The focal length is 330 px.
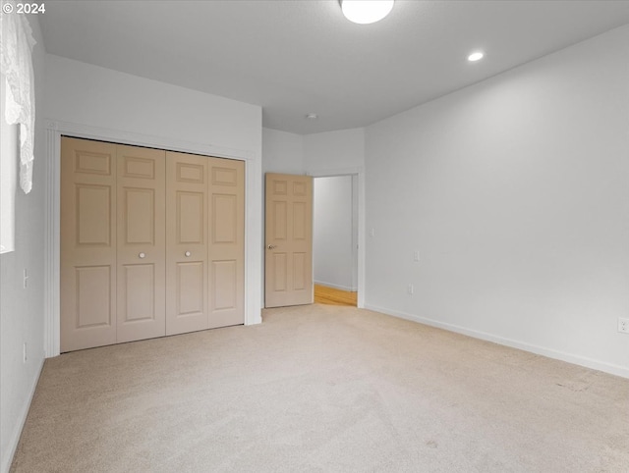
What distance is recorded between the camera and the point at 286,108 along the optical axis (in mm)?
4195

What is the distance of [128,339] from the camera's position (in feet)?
10.9

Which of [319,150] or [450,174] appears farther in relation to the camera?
[319,150]

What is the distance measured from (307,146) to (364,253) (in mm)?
1939

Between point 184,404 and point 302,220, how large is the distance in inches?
132

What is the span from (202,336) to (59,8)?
2993 mm

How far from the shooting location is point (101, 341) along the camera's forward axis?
3184 millimetres

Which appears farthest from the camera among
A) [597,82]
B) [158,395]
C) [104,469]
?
[597,82]

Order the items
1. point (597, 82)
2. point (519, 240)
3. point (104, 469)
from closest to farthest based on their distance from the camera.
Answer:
point (104, 469) → point (597, 82) → point (519, 240)

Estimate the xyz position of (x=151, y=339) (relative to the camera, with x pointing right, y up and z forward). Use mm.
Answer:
(-1672, -1056, 3430)

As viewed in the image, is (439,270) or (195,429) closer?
(195,429)

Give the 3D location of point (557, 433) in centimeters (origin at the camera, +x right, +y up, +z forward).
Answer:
(134, -109, 184)

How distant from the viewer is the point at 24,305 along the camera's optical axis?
2.07m

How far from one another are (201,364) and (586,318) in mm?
3192

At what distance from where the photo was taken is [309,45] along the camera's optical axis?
280 cm

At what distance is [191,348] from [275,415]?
4.87 ft

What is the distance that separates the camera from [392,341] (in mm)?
3371

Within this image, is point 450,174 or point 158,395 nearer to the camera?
point 158,395

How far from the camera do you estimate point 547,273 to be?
117 inches

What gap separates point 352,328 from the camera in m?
3.87

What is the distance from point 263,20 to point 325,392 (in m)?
2.72

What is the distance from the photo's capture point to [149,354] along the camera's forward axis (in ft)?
9.84

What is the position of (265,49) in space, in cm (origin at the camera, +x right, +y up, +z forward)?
(-42, 160, 286)
